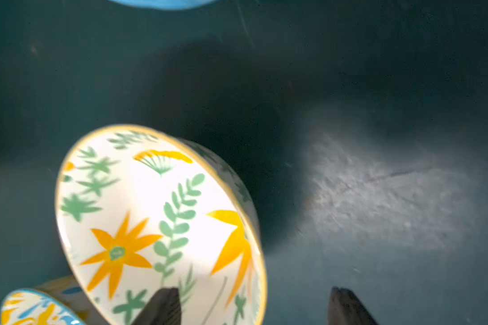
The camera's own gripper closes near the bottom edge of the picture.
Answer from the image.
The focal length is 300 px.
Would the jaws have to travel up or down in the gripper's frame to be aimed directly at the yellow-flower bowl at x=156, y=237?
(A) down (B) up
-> A
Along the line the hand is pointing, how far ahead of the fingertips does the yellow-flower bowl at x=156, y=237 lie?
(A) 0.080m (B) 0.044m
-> A
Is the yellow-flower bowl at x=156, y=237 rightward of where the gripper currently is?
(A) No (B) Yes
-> A
